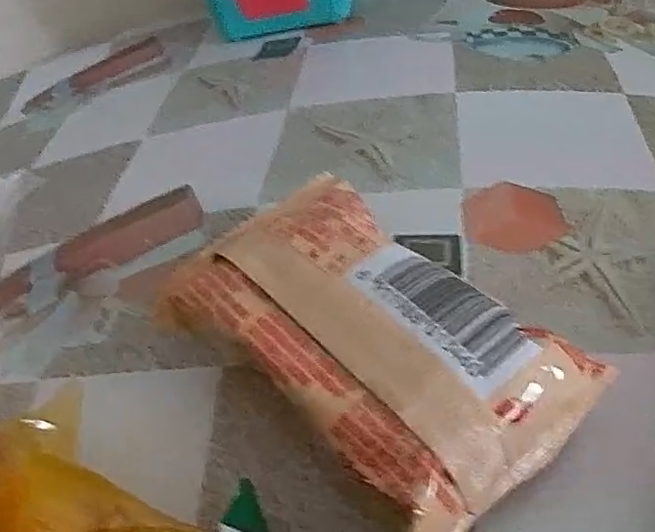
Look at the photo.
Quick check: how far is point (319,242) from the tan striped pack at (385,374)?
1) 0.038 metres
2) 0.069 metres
1
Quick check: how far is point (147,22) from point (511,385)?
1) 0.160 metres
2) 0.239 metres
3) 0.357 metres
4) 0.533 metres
3
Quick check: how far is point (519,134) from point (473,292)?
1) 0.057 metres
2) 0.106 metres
2
